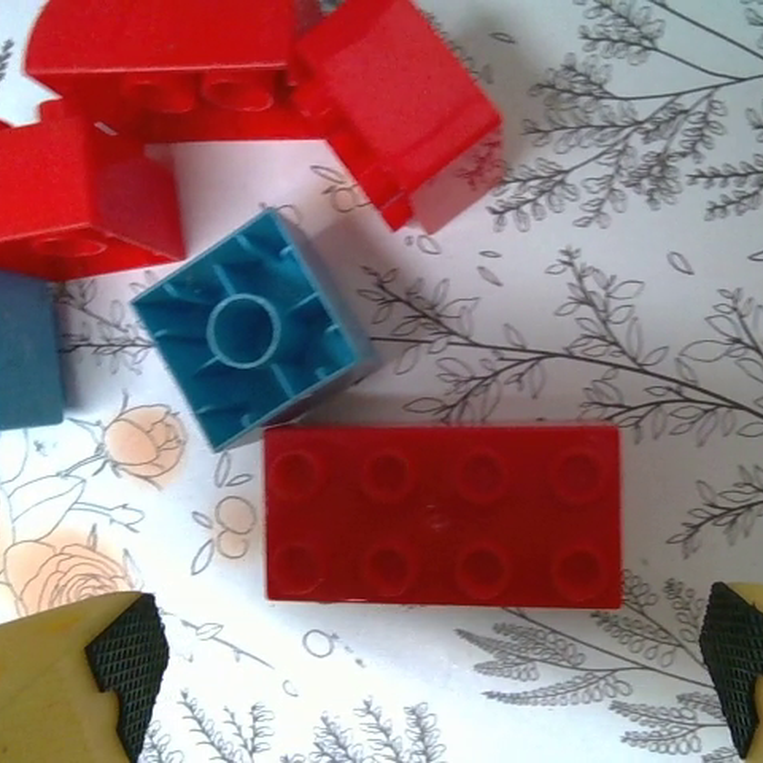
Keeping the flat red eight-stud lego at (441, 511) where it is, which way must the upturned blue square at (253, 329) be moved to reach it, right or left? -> right
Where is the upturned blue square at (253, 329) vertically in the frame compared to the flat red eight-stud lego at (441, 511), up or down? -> up
